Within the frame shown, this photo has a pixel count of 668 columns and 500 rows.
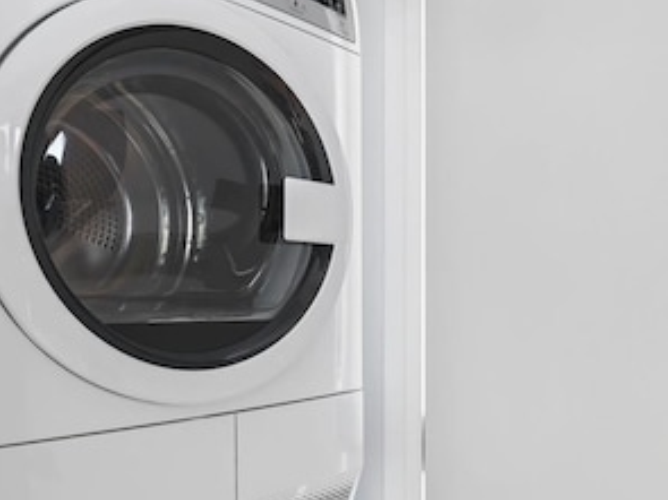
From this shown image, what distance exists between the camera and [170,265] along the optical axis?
41.9 inches

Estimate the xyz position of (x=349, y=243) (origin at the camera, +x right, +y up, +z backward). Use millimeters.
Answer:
(24, 8, -1276)

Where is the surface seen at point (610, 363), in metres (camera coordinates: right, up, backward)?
(0.45, -0.19, -1.36)

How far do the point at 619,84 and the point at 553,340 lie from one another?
43cm

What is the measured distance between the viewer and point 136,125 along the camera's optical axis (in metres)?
1.03

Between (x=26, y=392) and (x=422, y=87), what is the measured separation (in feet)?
3.10

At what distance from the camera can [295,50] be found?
123 centimetres

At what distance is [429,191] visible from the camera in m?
1.55

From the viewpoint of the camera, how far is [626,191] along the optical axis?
1366mm

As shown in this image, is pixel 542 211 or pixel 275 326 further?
pixel 542 211

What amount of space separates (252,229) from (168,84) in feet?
0.70

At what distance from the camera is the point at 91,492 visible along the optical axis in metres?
0.91

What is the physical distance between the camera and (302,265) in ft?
3.96

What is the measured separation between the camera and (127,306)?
3.26 feet

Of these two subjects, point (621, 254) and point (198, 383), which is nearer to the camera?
point (198, 383)

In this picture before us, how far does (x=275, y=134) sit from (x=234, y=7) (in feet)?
0.56

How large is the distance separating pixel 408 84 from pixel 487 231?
30cm

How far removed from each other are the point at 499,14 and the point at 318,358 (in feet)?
2.32

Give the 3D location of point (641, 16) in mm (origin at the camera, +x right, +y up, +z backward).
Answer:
(491, 368, -1376)

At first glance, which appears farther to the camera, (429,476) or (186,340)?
(429,476)

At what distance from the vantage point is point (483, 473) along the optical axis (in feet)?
4.80
